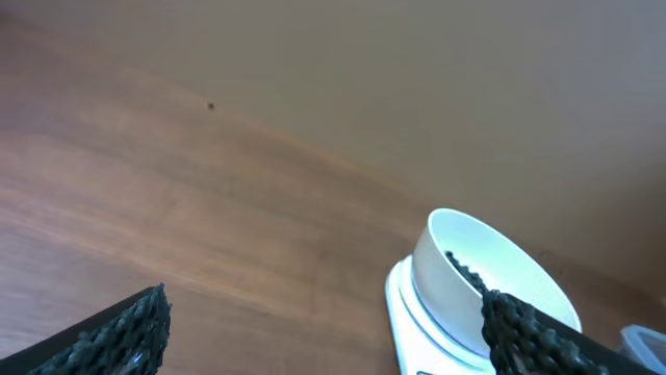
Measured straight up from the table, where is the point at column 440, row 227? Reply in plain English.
The point at column 440, row 227 is 8.0 centimeters above the table.

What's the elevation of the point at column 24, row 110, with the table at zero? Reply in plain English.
Measured up from the table, the point at column 24, row 110 is at 0.0 centimeters.

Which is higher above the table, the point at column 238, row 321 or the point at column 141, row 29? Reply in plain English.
The one that's higher is the point at column 141, row 29.

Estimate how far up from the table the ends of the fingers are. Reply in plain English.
The fingertips are 16.9 centimeters off the table.

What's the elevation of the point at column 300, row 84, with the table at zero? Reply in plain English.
Measured up from the table, the point at column 300, row 84 is at 9.1 centimeters.

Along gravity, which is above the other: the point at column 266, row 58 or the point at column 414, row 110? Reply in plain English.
The one that's higher is the point at column 414, row 110.

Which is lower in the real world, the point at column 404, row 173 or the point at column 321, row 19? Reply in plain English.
Of the point at column 404, row 173 and the point at column 321, row 19, the point at column 404, row 173 is lower.

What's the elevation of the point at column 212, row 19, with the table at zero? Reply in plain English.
Relative to the table, the height of the point at column 212, row 19 is 12.2 centimeters.

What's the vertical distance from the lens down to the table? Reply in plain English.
The camera is 23.8 centimeters above the table.

